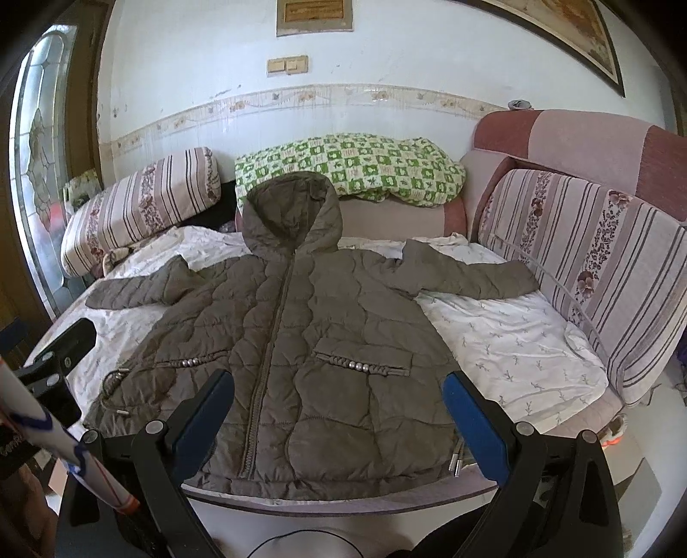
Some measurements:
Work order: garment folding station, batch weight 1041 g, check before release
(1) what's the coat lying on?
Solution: The coat is lying on a white printed sheet.
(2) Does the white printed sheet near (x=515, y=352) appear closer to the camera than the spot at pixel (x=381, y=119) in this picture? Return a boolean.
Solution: True
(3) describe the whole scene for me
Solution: A dark grey-brown hooded padded coat is spread out with its sleeves open on a white printed sheet. Behind it is a folded green and white patterned quilt or cushion, with striped floral cushions at the left and right. Two black gripper arms with blue pads reach in from the bottom, and the wall behind is white with a decorative border.
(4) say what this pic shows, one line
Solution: A wrist or gripper camera view of a hooded quilted coat laid flat on a bed-like surface in a room, with gripper jaws in the foreground.
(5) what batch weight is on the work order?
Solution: The batch weight listed is 1041 g.
